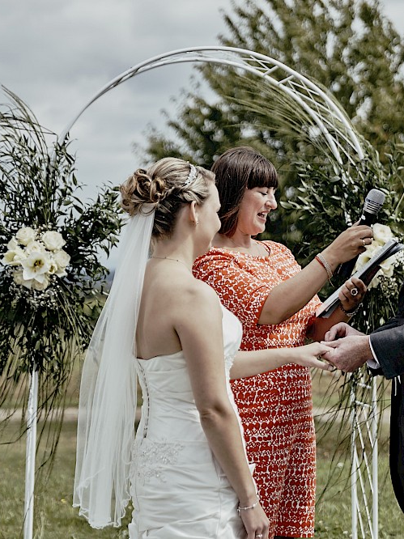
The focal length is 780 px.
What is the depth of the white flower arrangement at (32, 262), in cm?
356.8
